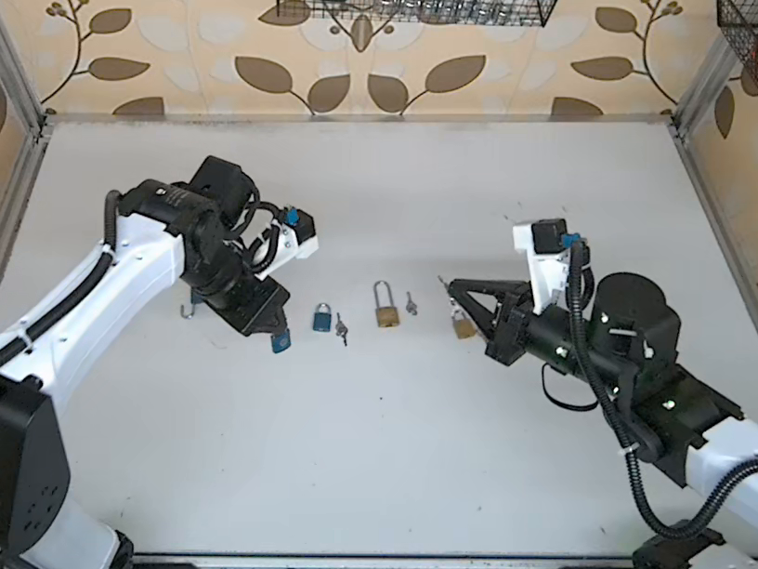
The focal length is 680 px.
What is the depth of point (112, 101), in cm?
125.2
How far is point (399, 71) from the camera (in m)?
1.192
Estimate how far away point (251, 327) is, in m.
0.709
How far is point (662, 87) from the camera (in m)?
1.225
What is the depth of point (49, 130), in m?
1.241
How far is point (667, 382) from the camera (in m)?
0.630
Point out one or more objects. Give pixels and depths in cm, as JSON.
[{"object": "large brass padlock", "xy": [387, 315], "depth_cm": 97.3}]
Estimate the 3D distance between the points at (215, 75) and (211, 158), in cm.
53.4
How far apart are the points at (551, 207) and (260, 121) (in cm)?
52.4
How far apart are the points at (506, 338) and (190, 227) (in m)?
0.335
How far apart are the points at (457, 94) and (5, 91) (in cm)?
80.0
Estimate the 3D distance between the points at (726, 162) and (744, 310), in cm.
31.2
